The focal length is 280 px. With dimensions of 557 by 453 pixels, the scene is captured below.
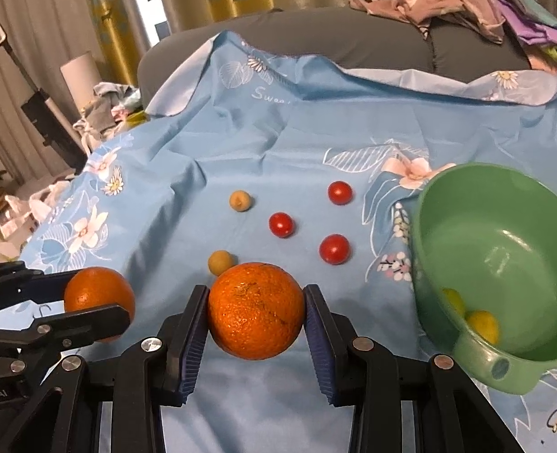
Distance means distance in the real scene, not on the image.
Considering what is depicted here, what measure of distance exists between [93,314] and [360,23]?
0.681 m

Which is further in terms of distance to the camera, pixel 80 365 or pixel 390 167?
pixel 390 167

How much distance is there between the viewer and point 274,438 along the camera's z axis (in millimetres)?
160

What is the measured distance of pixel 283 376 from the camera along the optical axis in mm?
186

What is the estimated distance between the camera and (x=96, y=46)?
0.894m

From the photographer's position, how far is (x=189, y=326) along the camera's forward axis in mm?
86

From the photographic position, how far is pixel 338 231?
11.79 inches

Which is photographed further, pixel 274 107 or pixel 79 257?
pixel 274 107

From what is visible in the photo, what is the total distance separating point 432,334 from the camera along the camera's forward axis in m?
0.171

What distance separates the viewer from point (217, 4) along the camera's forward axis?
2.615ft

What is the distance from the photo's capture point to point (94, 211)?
1.257ft

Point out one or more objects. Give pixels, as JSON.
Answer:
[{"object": "green bowl", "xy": [506, 263]}]

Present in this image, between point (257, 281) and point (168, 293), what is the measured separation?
20.3 cm

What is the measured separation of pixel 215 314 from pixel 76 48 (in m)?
1.524

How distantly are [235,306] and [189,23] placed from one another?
1122 mm

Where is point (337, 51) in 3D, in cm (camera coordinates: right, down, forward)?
(13.5, -37.5, 50.7)

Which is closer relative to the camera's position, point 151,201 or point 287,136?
point 151,201

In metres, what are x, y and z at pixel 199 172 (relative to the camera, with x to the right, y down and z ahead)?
(-0.113, -0.078, 0.387)
